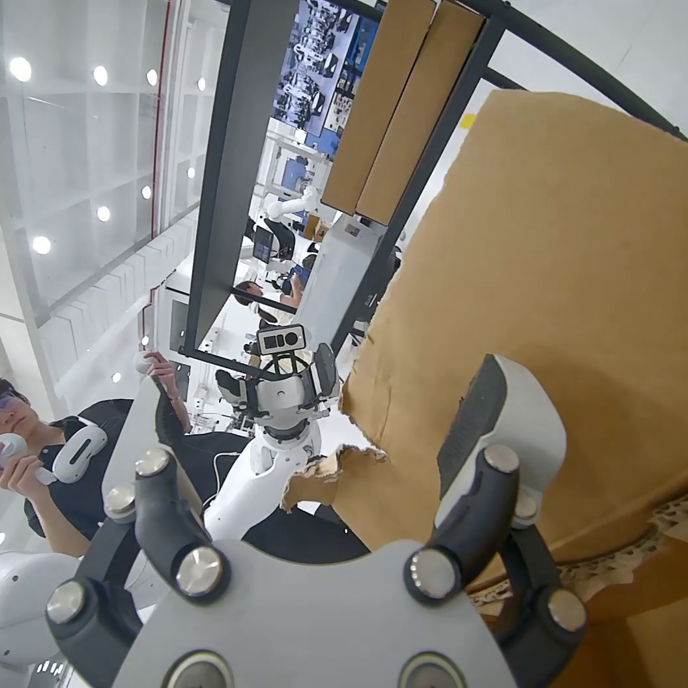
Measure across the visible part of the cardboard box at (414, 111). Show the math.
True size ≈ 5.9 cm
Opposite edges: (398, 104), (436, 121)
Size in the image = √((436 − 398)² + (121 − 104)²) = 42 px
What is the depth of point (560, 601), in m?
0.061
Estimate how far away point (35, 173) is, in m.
3.229
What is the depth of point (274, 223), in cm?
185.9
